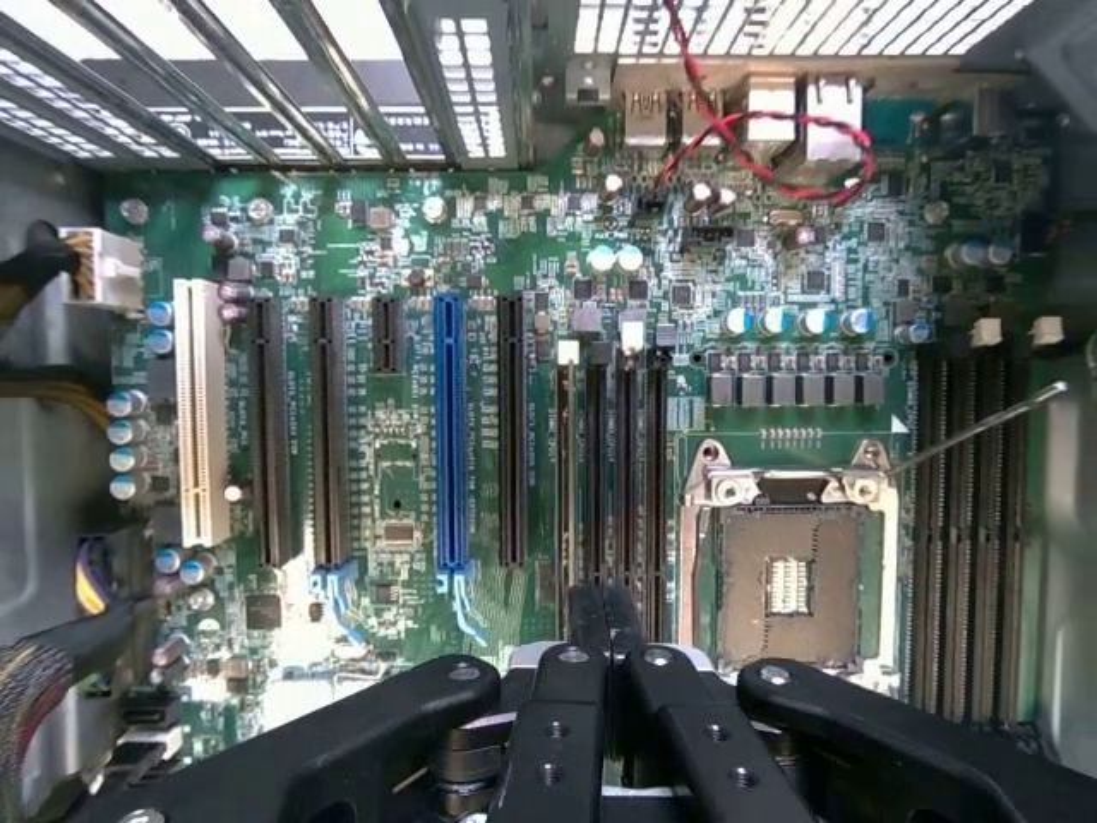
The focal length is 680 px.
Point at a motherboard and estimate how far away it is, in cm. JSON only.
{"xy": [443, 398], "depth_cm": 22.4}
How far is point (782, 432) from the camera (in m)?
0.233
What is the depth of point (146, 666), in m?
0.225
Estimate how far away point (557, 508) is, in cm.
23.2
